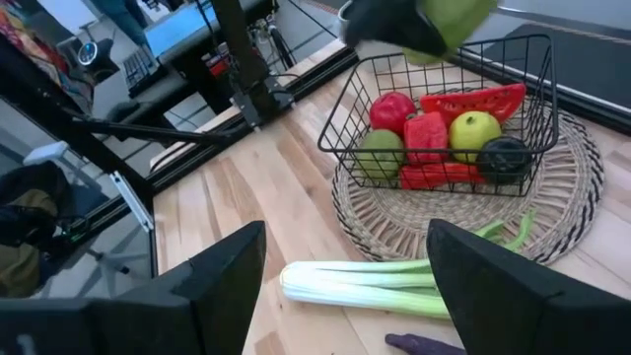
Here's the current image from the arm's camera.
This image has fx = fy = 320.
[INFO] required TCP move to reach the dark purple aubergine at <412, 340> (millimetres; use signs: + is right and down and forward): [+97, +240, +176]
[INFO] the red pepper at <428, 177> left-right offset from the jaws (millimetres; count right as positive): +153
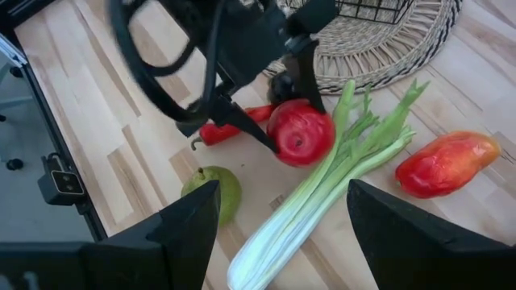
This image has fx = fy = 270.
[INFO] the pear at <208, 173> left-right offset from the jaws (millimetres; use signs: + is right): -71
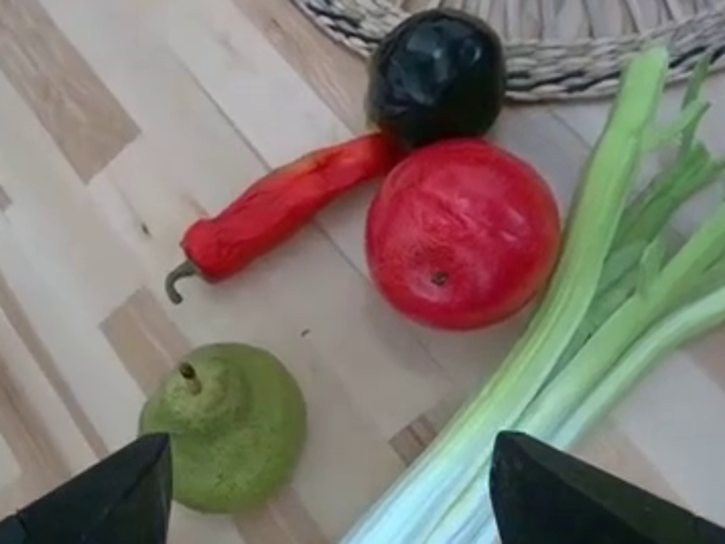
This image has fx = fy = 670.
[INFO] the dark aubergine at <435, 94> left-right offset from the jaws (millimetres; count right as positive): +60
